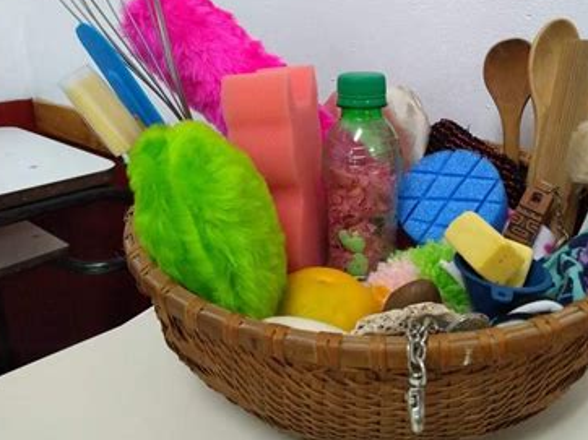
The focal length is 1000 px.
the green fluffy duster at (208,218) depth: 0.75 m
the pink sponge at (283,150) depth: 0.83 m
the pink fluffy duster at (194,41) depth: 0.90 m
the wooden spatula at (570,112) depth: 0.86 m
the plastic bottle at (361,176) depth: 0.87 m
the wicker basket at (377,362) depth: 0.66 m
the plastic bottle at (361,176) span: 0.18 m
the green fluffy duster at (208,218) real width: 0.10 m
